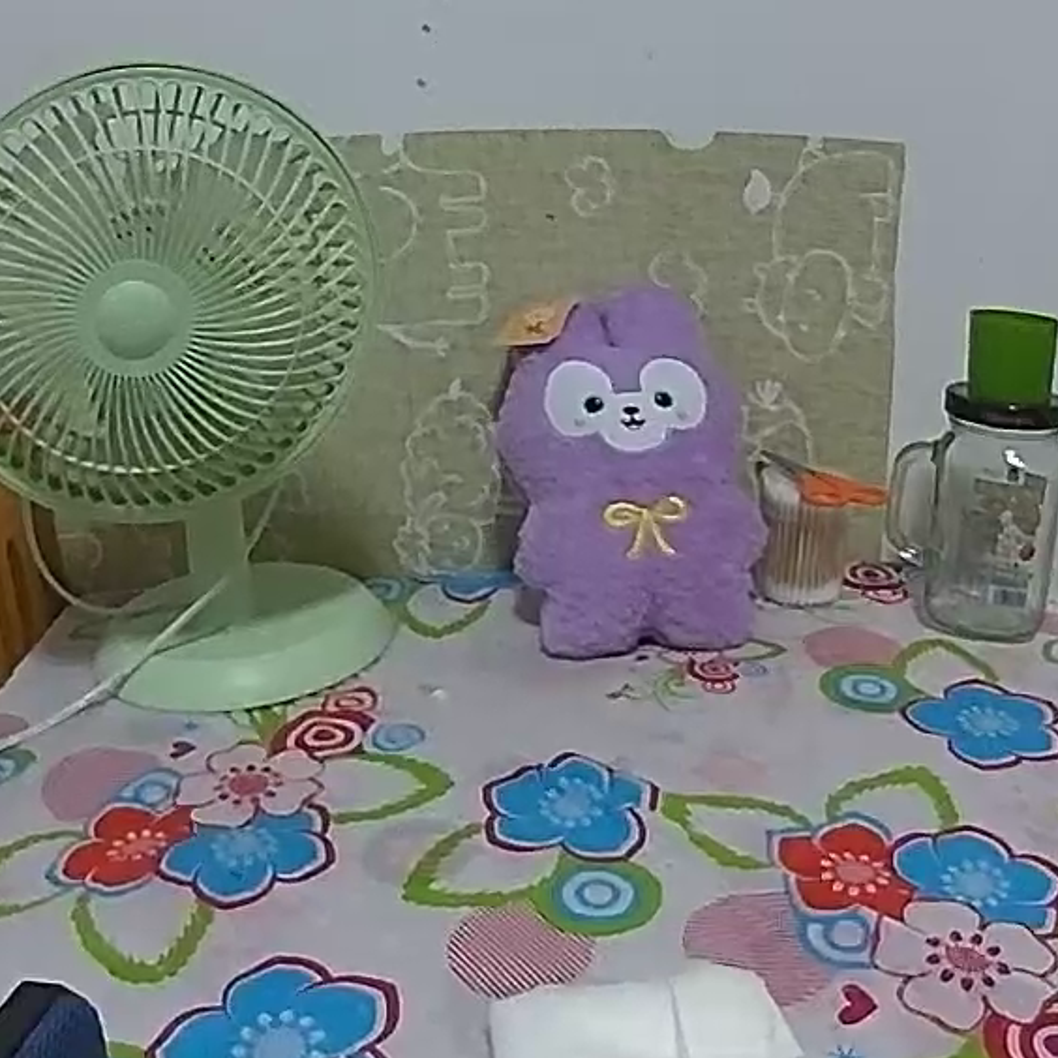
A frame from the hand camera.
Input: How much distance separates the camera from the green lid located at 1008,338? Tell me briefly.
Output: Looks like 0.585 metres.
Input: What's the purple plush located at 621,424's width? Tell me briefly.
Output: About 0.125 metres.
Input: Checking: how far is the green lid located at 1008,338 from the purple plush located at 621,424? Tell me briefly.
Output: roughly 0.220 metres
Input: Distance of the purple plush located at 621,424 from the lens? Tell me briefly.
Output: About 0.623 metres from the camera.
